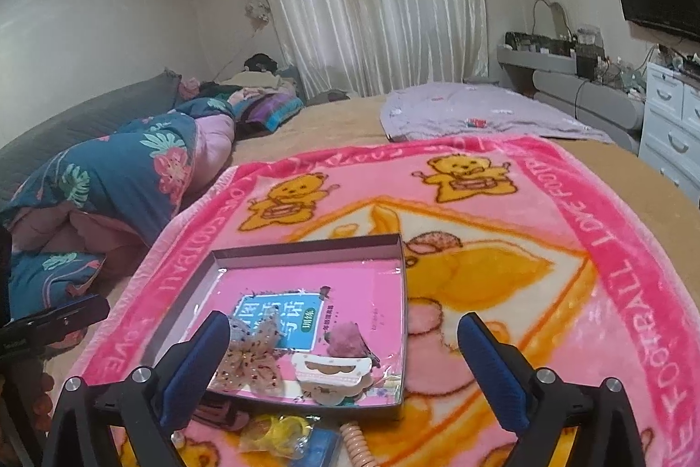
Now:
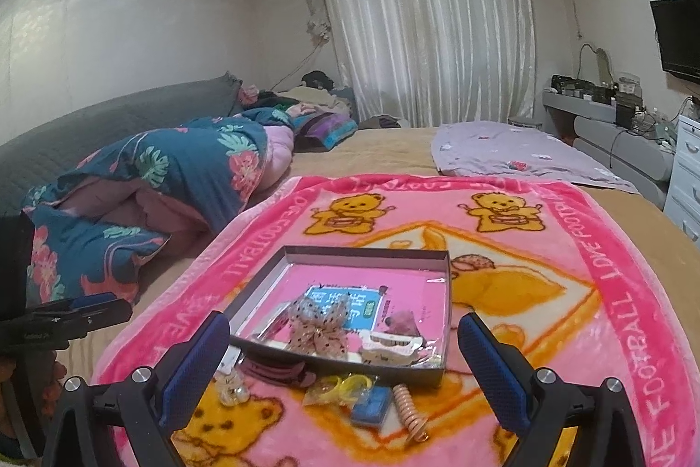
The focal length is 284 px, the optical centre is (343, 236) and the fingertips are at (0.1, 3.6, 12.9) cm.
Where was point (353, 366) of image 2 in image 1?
[285, 406]
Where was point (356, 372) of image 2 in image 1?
[290, 414]
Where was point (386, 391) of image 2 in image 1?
[331, 434]
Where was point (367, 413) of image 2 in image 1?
out of view
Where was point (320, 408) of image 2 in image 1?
[258, 455]
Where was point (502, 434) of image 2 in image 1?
out of view
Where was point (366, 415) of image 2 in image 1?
out of view
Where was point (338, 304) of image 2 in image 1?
[267, 320]
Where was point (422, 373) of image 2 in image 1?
[369, 412]
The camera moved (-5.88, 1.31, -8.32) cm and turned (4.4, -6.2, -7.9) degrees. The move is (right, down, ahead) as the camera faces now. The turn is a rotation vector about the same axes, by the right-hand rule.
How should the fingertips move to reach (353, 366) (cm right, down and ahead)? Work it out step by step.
Match in image 1: (285, 406)
Lens distortion: too large to triangulate
Depth ≈ 28.0 cm
Right of the camera ≈ 1.1 cm
Down from the camera ≈ 13.7 cm
From the fingertips = (right, down, depth) - fingertips = (1.1, 13.7, 28.0) - (0.1, 3.6, 12.9) = (1.0, 10.1, 15.1) cm
Between the fingers? no
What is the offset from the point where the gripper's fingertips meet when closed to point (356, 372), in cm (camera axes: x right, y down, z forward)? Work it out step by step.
Match in image 1: (290, 414)
Lens distortion: too large to triangulate
Depth ≈ 28.3 cm
Right of the camera ≈ 1.5 cm
Down from the camera ≈ 14.8 cm
From the fingertips = (right, down, depth) - fingertips = (1.5, 14.8, 28.3) - (0.1, 3.6, 12.9) = (1.4, 11.2, 15.4) cm
Between the fingers? no
